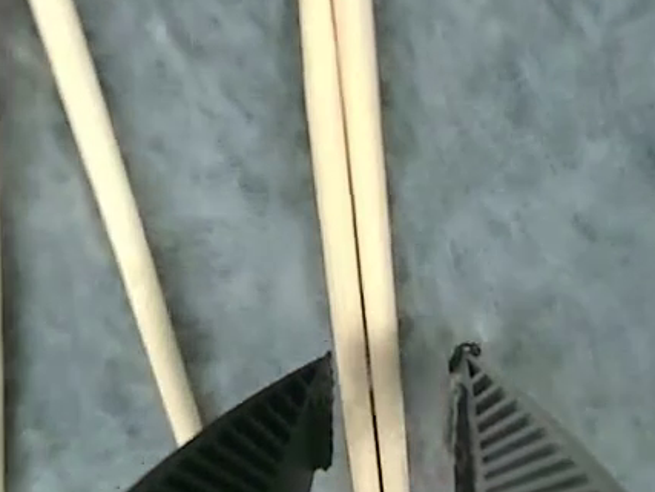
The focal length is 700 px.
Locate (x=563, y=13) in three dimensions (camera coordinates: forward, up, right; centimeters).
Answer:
(10.1, 3.4, 3.4)

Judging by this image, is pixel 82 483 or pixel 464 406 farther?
pixel 82 483

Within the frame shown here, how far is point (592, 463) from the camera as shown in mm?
95

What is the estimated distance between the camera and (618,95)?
0.11m

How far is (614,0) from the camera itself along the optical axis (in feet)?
0.33

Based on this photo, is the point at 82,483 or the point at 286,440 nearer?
the point at 286,440

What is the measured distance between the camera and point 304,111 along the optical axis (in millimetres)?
109

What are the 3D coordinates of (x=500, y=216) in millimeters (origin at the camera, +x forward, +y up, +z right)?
(119, 5, 30)

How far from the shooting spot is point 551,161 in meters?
0.11

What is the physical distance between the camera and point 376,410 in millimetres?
135

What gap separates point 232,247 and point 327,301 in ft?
0.07

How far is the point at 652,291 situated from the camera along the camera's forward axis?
127 millimetres

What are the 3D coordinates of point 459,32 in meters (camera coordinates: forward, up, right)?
(0.102, 0.031, 0.019)

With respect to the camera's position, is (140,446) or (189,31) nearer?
(189,31)

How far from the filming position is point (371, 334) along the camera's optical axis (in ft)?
0.42

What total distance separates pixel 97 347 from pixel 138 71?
0.06 metres

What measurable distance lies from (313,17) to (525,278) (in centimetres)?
6.0

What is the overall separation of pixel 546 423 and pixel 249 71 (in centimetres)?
7.0

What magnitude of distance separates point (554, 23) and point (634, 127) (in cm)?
2.2

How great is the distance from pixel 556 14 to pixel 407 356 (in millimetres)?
67

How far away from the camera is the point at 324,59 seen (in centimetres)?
10.3
